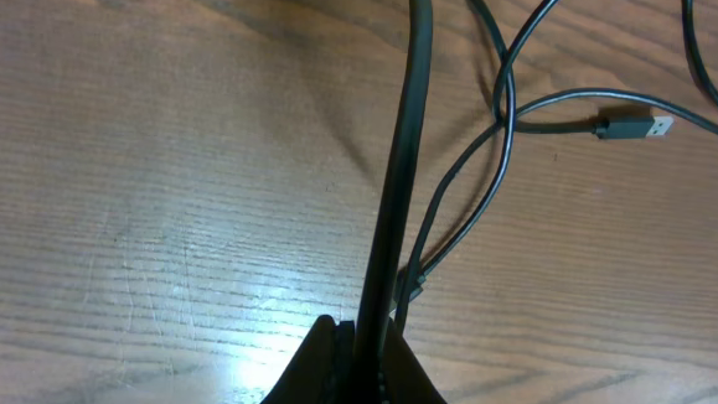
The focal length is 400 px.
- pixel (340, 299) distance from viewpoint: 23cm
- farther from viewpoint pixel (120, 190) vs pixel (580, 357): Pixel (580, 357)
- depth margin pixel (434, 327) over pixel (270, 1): 6cm
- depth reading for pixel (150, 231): 21cm
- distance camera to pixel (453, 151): 23cm
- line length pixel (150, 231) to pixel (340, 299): 11cm
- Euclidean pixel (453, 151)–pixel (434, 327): 11cm
